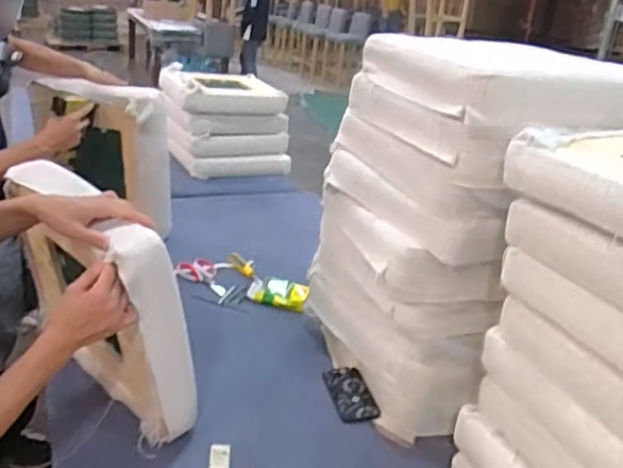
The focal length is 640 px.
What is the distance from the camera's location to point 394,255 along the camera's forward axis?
120.4 centimetres

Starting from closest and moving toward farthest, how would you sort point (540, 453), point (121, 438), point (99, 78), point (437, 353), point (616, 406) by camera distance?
point (616, 406) < point (540, 453) < point (121, 438) < point (437, 353) < point (99, 78)

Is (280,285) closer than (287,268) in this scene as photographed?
Yes

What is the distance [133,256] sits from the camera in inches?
39.70

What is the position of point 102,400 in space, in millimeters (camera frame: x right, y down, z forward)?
(-373, 296, 1148)

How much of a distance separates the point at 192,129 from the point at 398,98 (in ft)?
5.217

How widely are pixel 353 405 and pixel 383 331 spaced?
0.586ft

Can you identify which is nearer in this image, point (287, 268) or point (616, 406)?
point (616, 406)

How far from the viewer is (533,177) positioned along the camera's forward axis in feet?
3.098

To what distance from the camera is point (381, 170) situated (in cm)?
129.6

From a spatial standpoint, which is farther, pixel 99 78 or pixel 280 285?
pixel 99 78

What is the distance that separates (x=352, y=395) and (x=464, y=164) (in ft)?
1.928

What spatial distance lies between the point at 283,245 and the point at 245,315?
1.706 ft

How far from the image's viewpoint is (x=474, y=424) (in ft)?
3.776

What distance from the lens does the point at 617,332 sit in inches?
32.90

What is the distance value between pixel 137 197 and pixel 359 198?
2.967 ft

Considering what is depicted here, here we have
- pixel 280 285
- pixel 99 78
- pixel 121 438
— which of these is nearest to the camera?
pixel 121 438

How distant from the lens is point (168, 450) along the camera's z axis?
1.208 metres

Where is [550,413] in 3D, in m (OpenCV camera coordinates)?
(0.357, 0.268, 0.981)

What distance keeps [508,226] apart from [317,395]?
61.2cm

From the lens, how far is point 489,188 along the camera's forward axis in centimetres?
108.2

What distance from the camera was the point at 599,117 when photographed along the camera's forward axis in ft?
3.763

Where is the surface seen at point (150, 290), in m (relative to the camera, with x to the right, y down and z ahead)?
(-0.264, 0.093, 1.046)
